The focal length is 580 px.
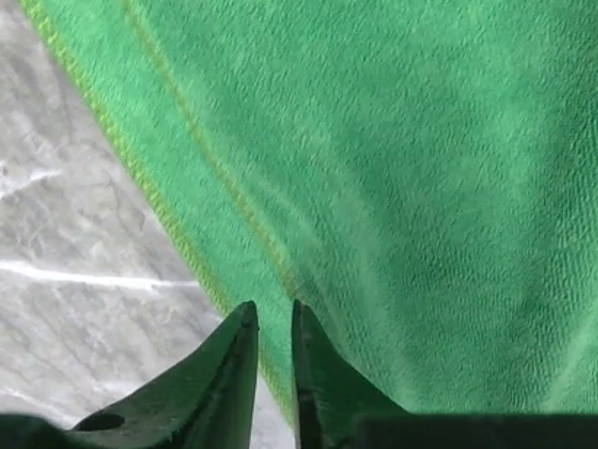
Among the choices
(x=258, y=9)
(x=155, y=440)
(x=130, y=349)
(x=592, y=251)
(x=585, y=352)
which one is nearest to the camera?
(x=155, y=440)

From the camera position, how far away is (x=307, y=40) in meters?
0.135

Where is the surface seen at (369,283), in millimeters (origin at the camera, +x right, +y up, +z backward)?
(21, -18, -170)

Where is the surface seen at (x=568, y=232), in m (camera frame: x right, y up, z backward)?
(0.071, -0.002, -0.152)

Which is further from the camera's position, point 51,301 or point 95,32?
point 51,301

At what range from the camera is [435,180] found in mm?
152

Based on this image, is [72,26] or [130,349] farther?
[130,349]

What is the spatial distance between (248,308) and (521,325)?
0.085 meters

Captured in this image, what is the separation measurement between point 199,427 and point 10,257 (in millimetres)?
135

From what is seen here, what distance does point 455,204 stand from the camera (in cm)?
15.5

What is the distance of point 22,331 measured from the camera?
0.650 feet

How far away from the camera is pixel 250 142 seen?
14.7cm

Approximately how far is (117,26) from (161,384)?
89 mm

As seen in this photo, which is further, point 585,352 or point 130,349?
point 130,349

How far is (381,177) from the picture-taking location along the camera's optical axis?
15.2 cm

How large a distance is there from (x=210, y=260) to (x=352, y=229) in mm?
44

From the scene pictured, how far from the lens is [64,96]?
0.151m

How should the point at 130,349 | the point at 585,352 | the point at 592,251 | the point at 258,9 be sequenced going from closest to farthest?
the point at 258,9, the point at 592,251, the point at 585,352, the point at 130,349

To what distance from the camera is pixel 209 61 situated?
13.7cm

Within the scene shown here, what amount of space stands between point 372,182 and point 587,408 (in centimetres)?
11.2

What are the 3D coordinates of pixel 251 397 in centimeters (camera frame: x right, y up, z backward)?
(-1.2, -4.3, -14.1)

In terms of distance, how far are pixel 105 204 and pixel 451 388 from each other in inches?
4.94

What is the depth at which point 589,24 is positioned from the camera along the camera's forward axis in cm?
12.8
